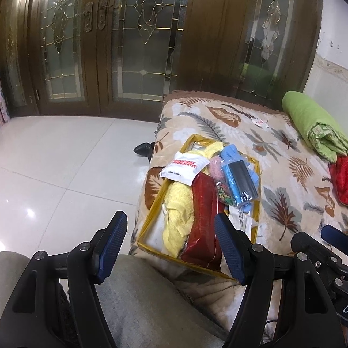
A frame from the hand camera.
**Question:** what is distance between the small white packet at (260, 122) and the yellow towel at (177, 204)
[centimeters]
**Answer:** Roughly 58.1 centimeters

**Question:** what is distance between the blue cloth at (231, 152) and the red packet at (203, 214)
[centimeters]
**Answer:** Roughly 17.6 centimeters

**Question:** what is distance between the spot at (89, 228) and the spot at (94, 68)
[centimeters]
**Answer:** Roughly 116.3 centimeters

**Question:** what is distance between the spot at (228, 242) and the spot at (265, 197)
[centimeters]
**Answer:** Roughly 33.5 centimeters

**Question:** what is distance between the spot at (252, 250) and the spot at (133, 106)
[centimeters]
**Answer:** Roughly 134.4 centimeters

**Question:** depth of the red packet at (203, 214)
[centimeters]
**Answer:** Roughly 23.1 centimeters

